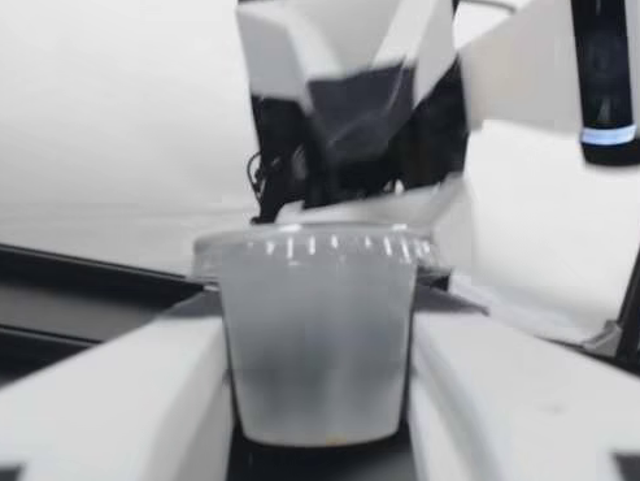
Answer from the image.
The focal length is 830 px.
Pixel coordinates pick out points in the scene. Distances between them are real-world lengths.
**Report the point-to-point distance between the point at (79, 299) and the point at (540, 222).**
447mm

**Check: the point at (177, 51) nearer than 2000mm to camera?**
yes

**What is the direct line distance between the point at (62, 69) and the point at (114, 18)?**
70mm

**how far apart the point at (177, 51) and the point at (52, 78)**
122mm

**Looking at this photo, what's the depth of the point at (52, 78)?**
802mm

